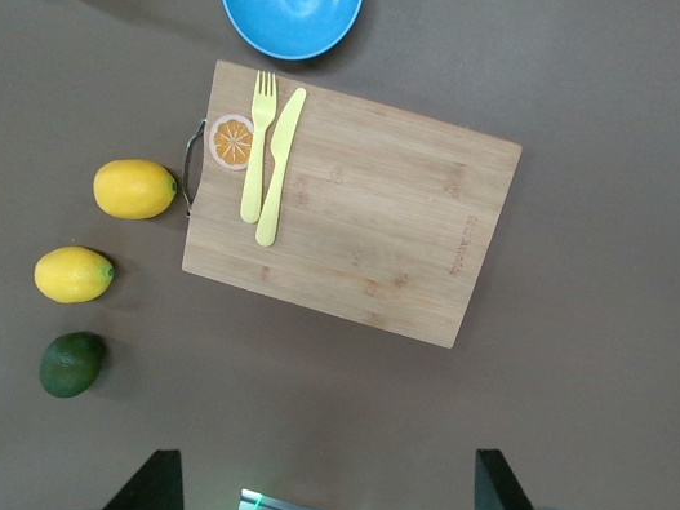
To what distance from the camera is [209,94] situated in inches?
21.61

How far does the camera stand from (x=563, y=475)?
606 mm

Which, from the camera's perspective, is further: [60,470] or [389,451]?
[60,470]

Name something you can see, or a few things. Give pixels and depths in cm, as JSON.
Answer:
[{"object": "wooden cutting board", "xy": [370, 214], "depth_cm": 54.6}, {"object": "dark green fruit", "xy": [72, 363], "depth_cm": 59.2}]

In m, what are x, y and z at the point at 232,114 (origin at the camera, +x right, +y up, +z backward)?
(-0.113, 0.148, -0.538)

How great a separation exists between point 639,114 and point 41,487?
897 millimetres

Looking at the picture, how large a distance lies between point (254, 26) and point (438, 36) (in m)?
0.182

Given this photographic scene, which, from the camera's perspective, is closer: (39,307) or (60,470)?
(39,307)

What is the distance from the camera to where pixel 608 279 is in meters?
0.542

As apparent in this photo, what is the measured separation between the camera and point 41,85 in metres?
0.570

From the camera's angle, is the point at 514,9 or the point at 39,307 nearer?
the point at 514,9

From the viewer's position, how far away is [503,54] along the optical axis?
0.502 metres

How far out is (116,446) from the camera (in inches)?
26.77

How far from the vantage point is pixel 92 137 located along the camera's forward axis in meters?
0.577

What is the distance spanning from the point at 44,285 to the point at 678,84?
0.699 meters

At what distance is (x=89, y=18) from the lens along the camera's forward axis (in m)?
0.546

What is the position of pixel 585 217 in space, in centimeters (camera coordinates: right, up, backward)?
(26.5, 4.0, -52.9)

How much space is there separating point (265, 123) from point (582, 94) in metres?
0.327
